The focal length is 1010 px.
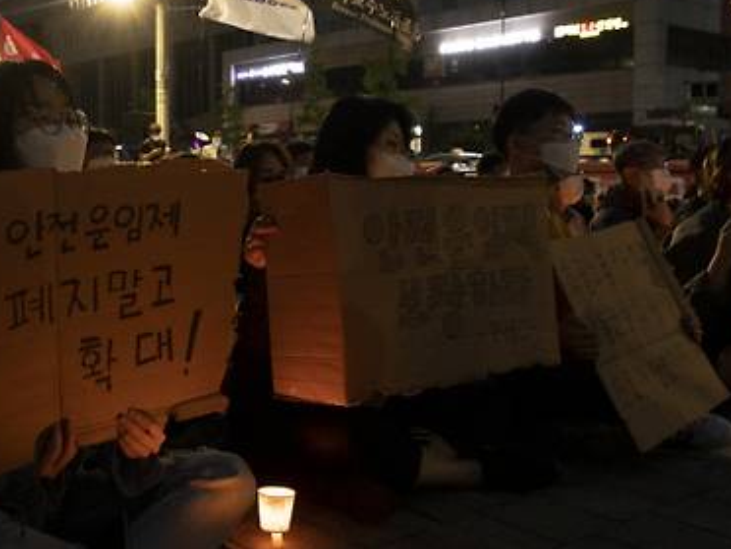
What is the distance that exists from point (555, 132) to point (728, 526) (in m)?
2.02

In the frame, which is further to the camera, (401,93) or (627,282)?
(401,93)

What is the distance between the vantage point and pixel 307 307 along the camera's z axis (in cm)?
361

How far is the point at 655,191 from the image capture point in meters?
6.25

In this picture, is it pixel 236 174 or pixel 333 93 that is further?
pixel 333 93

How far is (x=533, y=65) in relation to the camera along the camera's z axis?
52537 mm

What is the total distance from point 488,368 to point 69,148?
6.36 ft

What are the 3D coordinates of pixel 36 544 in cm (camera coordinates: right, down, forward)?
(-83, 68, 248)

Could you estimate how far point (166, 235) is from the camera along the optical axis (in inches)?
109

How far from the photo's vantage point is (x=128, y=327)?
8.82 feet

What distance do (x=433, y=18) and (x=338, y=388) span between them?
55.7 metres

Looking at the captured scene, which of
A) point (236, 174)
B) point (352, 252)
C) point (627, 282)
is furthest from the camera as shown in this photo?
point (627, 282)

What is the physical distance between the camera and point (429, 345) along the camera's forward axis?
12.6 ft

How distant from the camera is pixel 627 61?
160 feet

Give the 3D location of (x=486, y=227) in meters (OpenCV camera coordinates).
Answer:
(0.48, -0.19, 4.15)

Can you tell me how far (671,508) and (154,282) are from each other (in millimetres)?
2498

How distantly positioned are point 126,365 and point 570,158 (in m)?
3.05

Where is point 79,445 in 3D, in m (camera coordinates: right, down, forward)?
(-0.75, 0.45, 2.60)

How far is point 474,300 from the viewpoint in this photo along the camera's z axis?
4.06 m

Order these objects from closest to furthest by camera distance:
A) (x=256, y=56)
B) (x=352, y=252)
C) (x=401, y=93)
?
(x=352, y=252), (x=401, y=93), (x=256, y=56)

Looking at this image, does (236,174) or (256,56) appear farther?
(256,56)

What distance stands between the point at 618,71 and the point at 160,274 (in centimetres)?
4892

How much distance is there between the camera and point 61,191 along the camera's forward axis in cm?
251
